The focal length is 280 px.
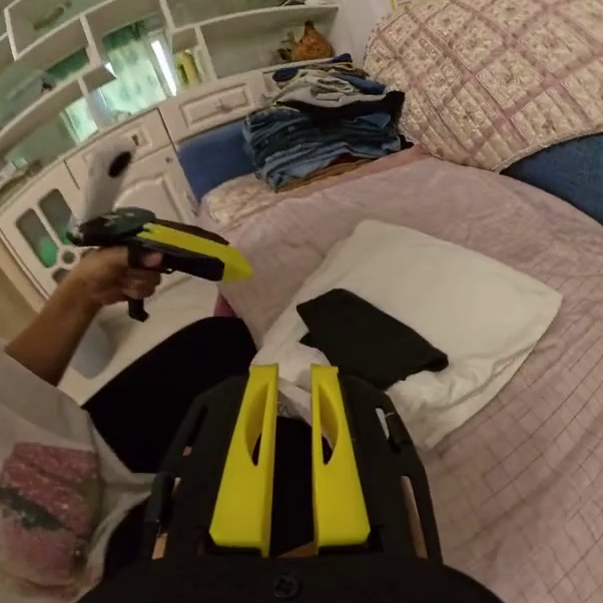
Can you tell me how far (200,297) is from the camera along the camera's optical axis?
1891mm

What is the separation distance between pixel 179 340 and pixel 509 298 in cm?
52.8

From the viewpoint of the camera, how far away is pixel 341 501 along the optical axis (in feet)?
0.19

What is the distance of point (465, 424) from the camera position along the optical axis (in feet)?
0.84

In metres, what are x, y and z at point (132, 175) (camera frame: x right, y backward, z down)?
(-1.000, -1.511, -0.813)

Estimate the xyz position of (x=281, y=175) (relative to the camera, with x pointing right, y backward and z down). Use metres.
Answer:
(-0.073, -1.035, -0.473)

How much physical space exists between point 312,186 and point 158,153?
115.1 cm

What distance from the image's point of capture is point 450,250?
1.365 feet

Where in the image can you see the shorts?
[365,341]

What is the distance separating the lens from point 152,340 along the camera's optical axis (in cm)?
170.2

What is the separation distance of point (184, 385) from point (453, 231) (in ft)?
1.98

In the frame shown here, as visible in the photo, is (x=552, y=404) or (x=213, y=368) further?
(x=213, y=368)

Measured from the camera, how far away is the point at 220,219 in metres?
0.98

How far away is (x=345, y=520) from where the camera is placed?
5.3 cm

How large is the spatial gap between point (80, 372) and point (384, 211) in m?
2.03

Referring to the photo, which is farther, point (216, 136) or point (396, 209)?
point (216, 136)

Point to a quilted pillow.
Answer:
(515,70)

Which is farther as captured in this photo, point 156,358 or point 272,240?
point 272,240

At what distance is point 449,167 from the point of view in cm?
84.1
